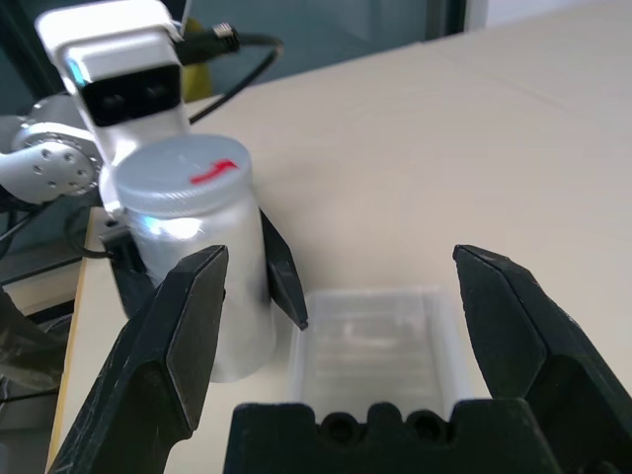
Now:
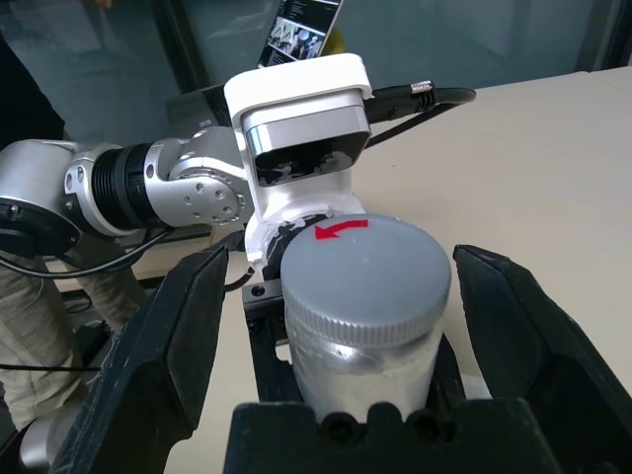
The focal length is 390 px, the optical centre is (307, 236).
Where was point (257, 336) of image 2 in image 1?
[119, 263]
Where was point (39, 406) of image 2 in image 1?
out of view
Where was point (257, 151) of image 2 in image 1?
[81, 86]
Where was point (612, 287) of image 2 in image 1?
[449, 209]
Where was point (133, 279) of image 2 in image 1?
[19, 314]
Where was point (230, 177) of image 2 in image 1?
[78, 140]
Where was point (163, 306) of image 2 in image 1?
on the gripper
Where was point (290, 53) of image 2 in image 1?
hidden
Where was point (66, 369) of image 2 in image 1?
out of view
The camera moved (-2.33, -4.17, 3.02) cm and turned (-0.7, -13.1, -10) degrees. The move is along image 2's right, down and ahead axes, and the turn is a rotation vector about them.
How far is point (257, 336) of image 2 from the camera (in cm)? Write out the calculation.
In image 1: (119, 263)
Lens distortion: small
With the camera's turn undone = (119, 263) rotated by (0.7, 13.1, 10) degrees = (218, 233)
Shift in y = 233 - 336 = -103 px
Pixels from centre = 233 - 236 = -3 px
Depth = (focal length · move down - pixels from centre · move ahead) / shift = (390 · (-4.17) - (-3) · 3.02) / (-103) = (-1626.3 - (-9.06)) / (-103) = -1617.24 / (-103) = 15.7 cm
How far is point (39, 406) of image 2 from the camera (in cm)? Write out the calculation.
In image 1: out of view, so can't triangulate
Depth by eye ≈ 67.4 cm
